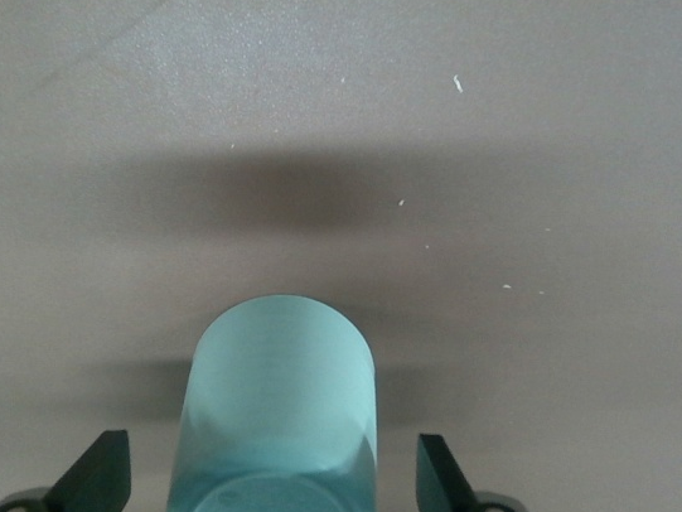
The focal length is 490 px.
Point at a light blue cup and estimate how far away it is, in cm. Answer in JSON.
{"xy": [272, 487], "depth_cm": 11.8}
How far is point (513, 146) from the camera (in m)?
0.176
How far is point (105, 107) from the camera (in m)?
0.170
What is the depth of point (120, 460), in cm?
14.4
